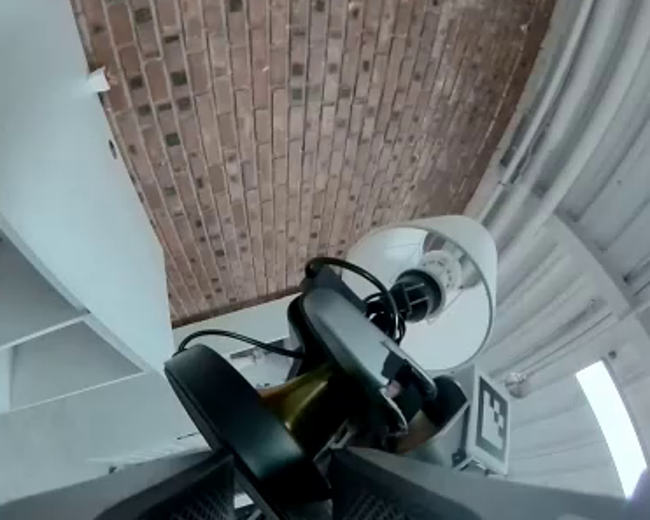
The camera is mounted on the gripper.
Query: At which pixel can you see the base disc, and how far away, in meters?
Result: 242,429, 0.09 meters
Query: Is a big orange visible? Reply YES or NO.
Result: NO
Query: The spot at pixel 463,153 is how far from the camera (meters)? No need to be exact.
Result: 1.40
